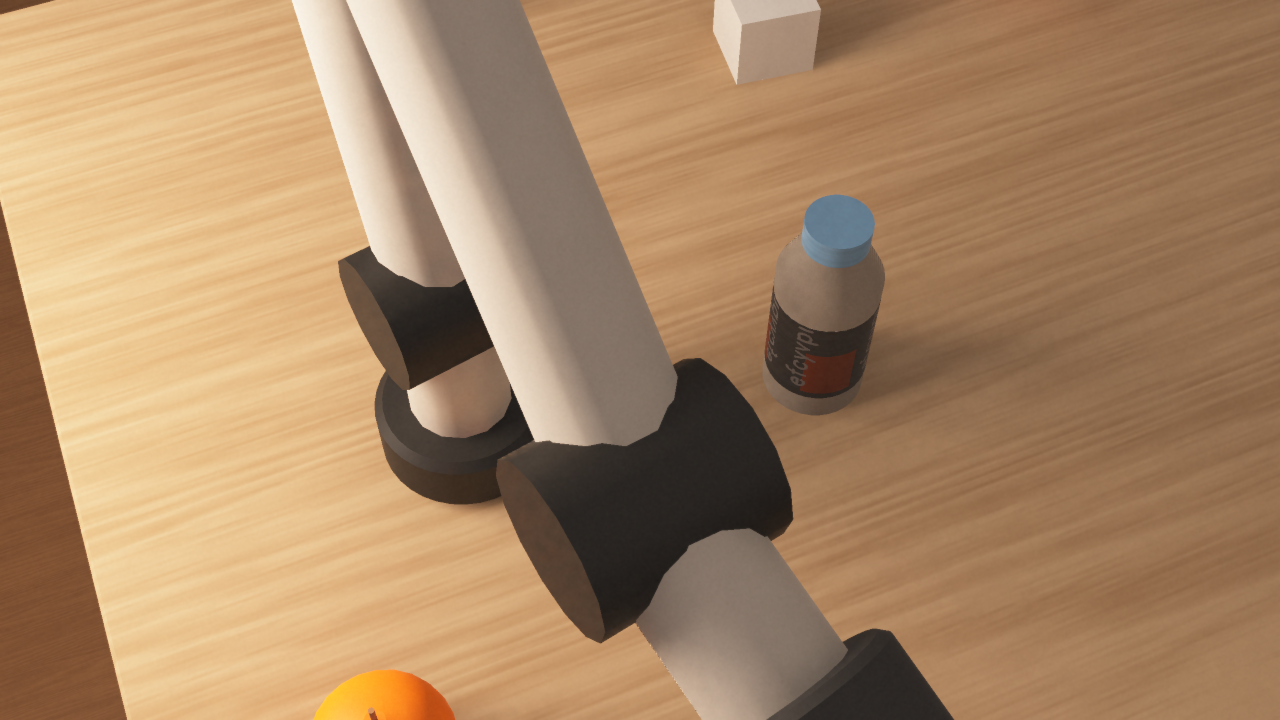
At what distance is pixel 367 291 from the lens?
0.598 metres

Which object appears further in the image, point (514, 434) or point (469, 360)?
point (514, 434)

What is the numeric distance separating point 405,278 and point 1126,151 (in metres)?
0.433

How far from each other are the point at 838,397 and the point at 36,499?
1.105 m

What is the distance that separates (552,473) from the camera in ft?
1.379

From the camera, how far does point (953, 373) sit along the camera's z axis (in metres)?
0.746

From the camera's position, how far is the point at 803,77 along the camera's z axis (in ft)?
2.819

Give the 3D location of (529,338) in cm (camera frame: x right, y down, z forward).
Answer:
(-3.1, -0.6, 42.6)

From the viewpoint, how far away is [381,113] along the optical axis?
1.780 feet

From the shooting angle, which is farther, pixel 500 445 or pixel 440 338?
pixel 500 445

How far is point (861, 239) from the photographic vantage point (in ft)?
2.116

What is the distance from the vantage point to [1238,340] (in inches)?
29.86

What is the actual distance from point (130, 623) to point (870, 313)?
35.1 centimetres

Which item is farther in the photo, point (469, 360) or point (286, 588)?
point (286, 588)

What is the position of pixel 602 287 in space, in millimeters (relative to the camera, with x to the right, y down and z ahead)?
(-10, -20, 427)

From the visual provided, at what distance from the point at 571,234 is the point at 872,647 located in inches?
5.57

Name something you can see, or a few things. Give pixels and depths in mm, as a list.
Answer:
- bottle [824, 308]: 664 mm

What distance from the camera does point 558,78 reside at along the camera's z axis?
85.7cm
